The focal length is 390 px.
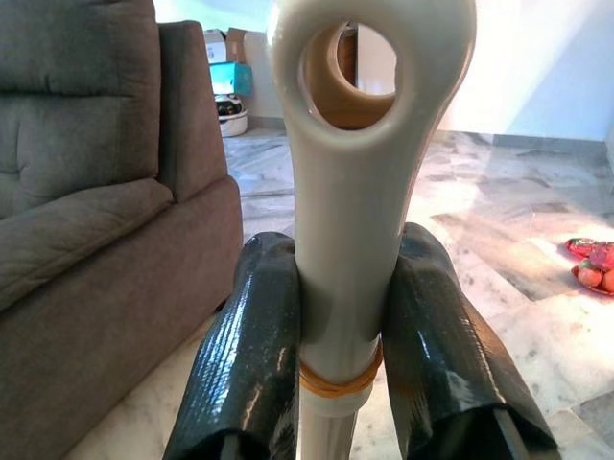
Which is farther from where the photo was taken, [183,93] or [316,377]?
[183,93]

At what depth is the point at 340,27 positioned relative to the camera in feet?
0.199

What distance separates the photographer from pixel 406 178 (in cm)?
6.4

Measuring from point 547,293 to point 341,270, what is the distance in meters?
1.374

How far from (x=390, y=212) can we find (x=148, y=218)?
862 mm

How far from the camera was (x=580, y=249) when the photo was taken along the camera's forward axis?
1.324 metres

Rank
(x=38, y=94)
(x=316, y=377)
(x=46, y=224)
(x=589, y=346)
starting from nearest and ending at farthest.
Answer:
(x=316, y=377) → (x=46, y=224) → (x=38, y=94) → (x=589, y=346)

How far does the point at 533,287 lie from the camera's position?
4.075ft

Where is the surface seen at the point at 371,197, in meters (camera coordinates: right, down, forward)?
(0.010, -0.005, 0.064)

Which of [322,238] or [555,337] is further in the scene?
[555,337]

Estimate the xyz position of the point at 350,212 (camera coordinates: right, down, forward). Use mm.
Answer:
(7, -3, 66)

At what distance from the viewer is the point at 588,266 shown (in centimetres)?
121.9

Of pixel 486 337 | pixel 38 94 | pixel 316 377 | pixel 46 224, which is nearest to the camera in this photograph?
pixel 486 337

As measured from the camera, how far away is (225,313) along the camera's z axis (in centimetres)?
6.8

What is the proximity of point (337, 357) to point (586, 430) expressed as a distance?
1031 mm

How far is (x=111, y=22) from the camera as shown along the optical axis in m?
0.806

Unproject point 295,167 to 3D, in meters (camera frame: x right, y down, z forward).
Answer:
(-0.002, -0.011, 0.068)

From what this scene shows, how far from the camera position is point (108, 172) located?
84.5cm

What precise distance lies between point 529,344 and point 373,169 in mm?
1188

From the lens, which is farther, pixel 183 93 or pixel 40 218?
pixel 183 93

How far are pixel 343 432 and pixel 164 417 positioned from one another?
95.7cm

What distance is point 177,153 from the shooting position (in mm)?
911

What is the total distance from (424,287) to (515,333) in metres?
1.190
